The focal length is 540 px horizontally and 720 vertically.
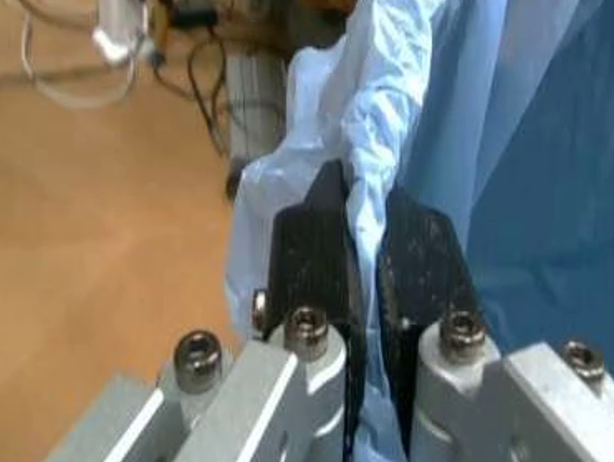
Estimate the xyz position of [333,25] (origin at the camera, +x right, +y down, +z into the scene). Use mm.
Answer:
(53, -304, 1043)

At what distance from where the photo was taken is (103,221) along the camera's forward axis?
0.776 meters

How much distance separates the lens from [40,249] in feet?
2.380

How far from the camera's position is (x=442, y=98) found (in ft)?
0.483

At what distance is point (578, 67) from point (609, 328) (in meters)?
0.086

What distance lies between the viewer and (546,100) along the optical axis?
0.584 ft

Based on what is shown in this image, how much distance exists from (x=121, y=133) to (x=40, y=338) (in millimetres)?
337

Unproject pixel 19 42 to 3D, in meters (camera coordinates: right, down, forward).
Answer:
(-0.548, -0.270, 1.008)

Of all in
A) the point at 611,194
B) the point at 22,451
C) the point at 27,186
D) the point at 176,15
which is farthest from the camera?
the point at 176,15

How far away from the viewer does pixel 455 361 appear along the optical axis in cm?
7.7

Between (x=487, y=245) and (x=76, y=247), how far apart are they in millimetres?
654

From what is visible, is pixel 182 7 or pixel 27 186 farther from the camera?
pixel 182 7

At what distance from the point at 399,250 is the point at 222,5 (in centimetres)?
122.9

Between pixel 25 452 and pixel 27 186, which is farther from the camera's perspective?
pixel 27 186

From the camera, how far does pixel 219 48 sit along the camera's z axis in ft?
3.690

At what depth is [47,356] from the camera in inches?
24.96

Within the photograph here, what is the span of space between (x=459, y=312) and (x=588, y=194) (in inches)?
5.54

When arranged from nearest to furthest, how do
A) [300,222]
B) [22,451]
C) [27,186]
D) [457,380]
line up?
[457,380] < [300,222] < [22,451] < [27,186]

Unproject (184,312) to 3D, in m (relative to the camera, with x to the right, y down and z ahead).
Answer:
(-0.159, 0.078, 0.707)

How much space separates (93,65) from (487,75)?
0.997m

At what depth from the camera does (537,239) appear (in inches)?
8.15

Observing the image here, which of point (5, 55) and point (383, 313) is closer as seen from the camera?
point (383, 313)

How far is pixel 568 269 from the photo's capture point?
0.211 metres
